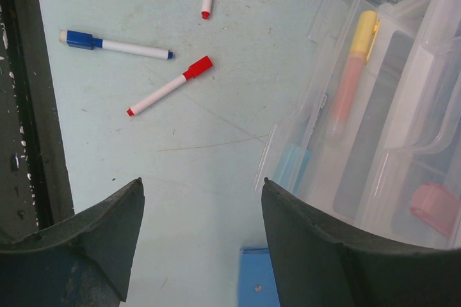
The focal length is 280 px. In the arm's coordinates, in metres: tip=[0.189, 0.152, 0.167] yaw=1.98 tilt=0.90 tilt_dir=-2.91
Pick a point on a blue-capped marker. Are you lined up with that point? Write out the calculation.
Blue-capped marker: pixel (79, 39)
Where the gripper would land if lowered straight down: (171, 166)
Offset right in the picture: about -0.092 m
Offset up in the picture: about 0.127 m
Picture right, in the arm's axes = (cos(yaw), sin(yaw)) = (cos(1.98), sin(1.98)) = (-0.398, 0.917)
Picture up, in the arm's axes = (-sin(yaw), cos(yaw)) = (-0.917, -0.398)
Move = offset right * picture right + offset up * picture up = -0.092 * (-0.398, 0.917) + 0.127 * (-0.917, -0.398) = (-0.080, -0.135) m
Target = tip + move = (0.189, 0.152) + (-0.080, -0.135) = (0.109, 0.017) m
Distance to move = sqrt((-0.080)^2 + (-0.135)^2) = 0.157 m
Lined up (within 0.02 m)? 0.157 >= 0.02, so no
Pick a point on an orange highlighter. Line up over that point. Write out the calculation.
Orange highlighter: pixel (367, 23)
Where the gripper would land if lowered straight down: (171, 166)
Offset right in the picture: about 0.162 m
Offset up in the picture: about 0.130 m
Picture right, in the arm's axes = (cos(yaw), sin(yaw)) = (cos(1.98), sin(1.98)) = (-0.398, 0.917)
Picture up, in the arm's axes = (-sin(yaw), cos(yaw)) = (-0.917, -0.398)
Move = offset right * picture right + offset up * picture up = 0.162 * (-0.398, 0.917) + 0.130 * (-0.917, -0.398) = (-0.184, 0.097) m
Target = tip + move = (0.189, 0.152) + (-0.184, 0.097) = (0.005, 0.249) m
Distance to move = sqrt((-0.184)^2 + 0.097^2) = 0.208 m
Already lined up (within 0.02 m)? 0.208 >= 0.02, so no
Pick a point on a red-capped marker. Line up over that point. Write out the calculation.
Red-capped marker: pixel (202, 65)
Where the gripper would land if lowered straight down: (171, 166)
Offset right in the picture: about 0.031 m
Offset up in the picture: about 0.109 m
Picture right, in the arm's axes = (cos(yaw), sin(yaw)) = (cos(1.98), sin(1.98)) = (-0.398, 0.917)
Picture up, in the arm's axes = (-sin(yaw), cos(yaw)) = (-0.917, -0.398)
Move = offset right * picture right + offset up * picture up = 0.031 * (-0.398, 0.917) + 0.109 * (-0.917, -0.398) = (-0.112, -0.015) m
Target = tip + move = (0.189, 0.152) + (-0.112, -0.015) = (0.077, 0.137) m
Distance to move = sqrt((-0.112)^2 + (-0.015)^2) = 0.113 m
Already lined up (within 0.02 m)? 0.113 >= 0.02, so no
